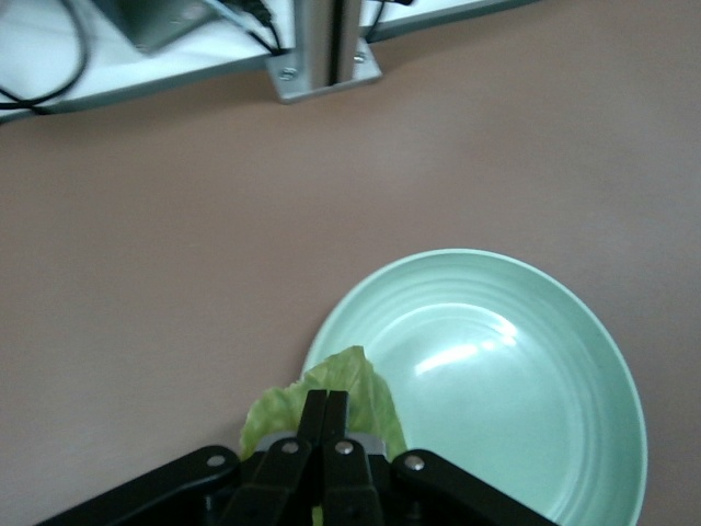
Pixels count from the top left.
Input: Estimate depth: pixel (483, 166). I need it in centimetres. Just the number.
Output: 32.0
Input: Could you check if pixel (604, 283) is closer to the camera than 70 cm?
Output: yep
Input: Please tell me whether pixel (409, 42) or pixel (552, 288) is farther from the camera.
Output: pixel (409, 42)
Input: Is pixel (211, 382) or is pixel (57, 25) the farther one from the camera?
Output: pixel (57, 25)
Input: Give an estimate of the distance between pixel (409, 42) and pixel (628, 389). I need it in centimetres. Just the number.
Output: 30.3
